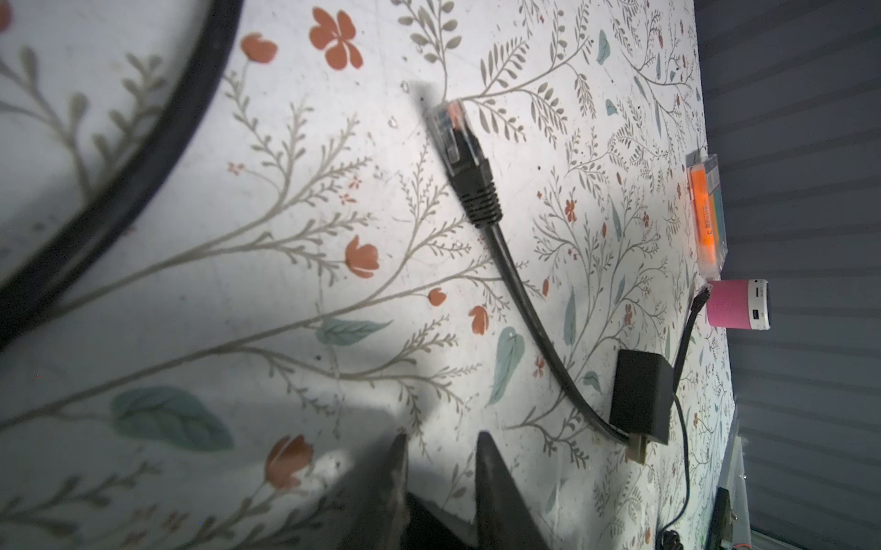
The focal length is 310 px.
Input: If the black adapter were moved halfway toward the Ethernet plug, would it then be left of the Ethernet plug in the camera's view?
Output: No.
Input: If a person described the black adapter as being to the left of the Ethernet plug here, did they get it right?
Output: No.
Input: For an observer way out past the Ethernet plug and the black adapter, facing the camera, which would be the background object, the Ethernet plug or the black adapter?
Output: The Ethernet plug.
